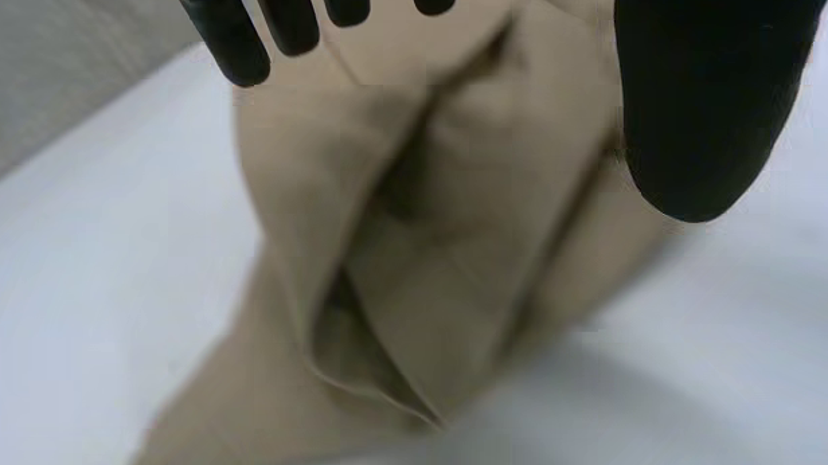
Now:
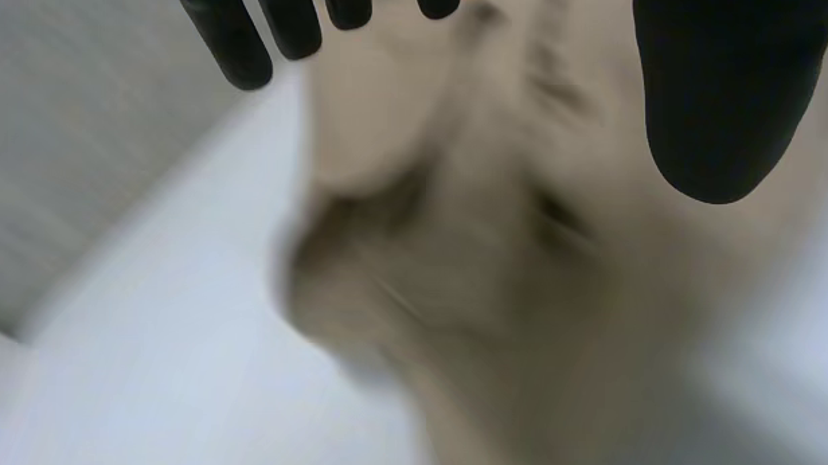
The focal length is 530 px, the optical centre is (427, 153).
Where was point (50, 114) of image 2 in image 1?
out of view
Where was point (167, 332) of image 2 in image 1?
out of view
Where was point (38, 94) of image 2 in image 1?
out of view
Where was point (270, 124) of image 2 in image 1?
[51, 186]
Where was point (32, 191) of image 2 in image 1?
out of view
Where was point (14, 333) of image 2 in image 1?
out of view
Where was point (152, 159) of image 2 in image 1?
out of view
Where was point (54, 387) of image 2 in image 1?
out of view
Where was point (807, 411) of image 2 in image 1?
out of view
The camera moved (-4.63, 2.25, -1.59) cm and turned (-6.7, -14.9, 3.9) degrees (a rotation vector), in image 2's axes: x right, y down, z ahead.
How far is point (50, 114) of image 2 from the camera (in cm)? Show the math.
Match in image 1: out of view, so can't triangulate
Depth ≈ 62.7 cm
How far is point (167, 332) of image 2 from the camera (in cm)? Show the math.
Match in image 1: out of view, so can't triangulate
Depth ≈ 48.2 cm
